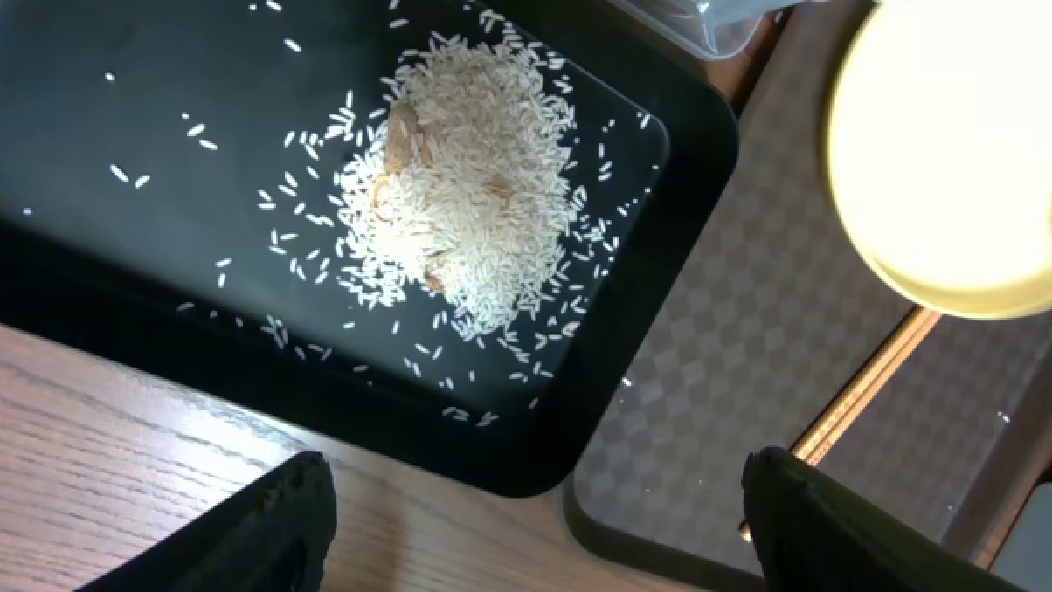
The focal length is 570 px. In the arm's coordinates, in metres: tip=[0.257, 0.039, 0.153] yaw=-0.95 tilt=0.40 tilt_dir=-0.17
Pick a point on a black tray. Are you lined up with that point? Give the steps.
Black tray: pixel (89, 268)
Going straight down, the gripper lands at: (427, 291)
Error right in the image ≈ -0.127 m
Error up in the image ≈ 0.015 m
Image right, in the arm's axes = (cos(yaw), sin(yaw)) = (cos(-0.95), sin(-0.95)) = (0.582, -0.813)
Image up, in the arm's axes = (-sin(yaw), cos(yaw)) = (0.813, 0.582)
Move = error right · image right + error up · image up = -0.127 · (0.582, -0.813) + 0.015 · (0.813, 0.582) = (-0.062, 0.112) m
New position = tip + move = (0.257, 0.039) + (-0.062, 0.112) = (0.195, 0.151) m
Length of the move = √((-0.062)² + 0.112²) = 0.128 m
Lined up (within 0.02 m)? 0.128 ≥ 0.02, so no
